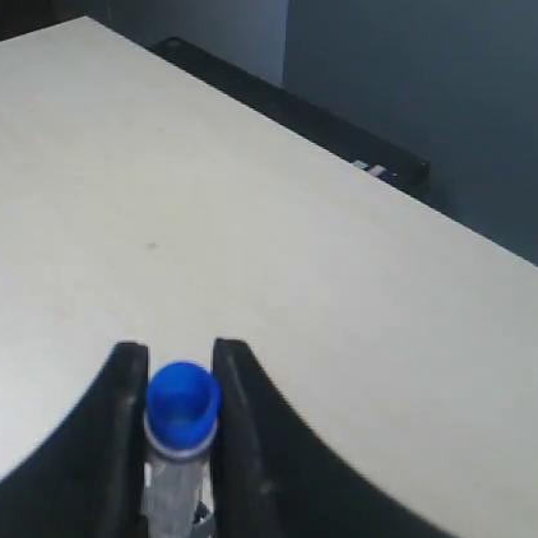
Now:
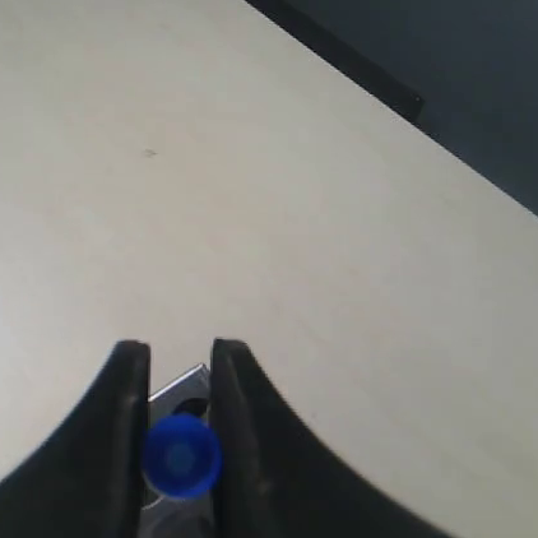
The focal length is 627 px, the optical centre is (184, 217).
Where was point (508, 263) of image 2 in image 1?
[505, 311]
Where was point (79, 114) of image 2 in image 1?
[86, 218]
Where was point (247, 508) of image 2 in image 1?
on the gripper
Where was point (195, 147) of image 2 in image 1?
[193, 235]
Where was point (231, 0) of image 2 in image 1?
[220, 98]
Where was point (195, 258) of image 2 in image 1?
[198, 339]
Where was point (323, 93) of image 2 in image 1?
[311, 171]
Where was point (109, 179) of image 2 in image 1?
[114, 274]
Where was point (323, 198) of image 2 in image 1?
[317, 268]
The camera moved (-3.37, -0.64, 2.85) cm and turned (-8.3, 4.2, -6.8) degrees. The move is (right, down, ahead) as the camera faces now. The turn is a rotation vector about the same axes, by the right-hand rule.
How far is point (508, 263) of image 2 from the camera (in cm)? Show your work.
Match in image 1: (505, 311)
Lens distortion: small
Without the rotation = (505, 311) rotated by (8.3, -4.2, 6.8) degrees = (437, 251)
Parallax in x = 437 - 508 = -71 px
Pixels from centre = 437 - 184 = 253 px
Depth = (focal length * move right - pixels from centre * move ahead) / parallax = (627 * (-3.37) - 253 * 2.85) / (-71) = (-2112.99 - 721.05) / (-71) = -2834.04 / (-71) = 39.9 cm
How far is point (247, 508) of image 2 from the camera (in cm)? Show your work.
Match in image 1: it moves with the camera, so can't triangulate
Depth by eye: about 7.6 cm
